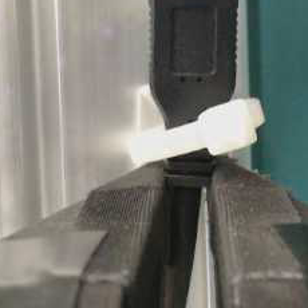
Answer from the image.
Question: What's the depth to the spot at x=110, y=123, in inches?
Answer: 7.8 in.

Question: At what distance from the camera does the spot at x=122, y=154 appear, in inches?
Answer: 7.9 in.

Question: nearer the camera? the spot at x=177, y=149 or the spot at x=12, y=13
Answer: The spot at x=177, y=149.

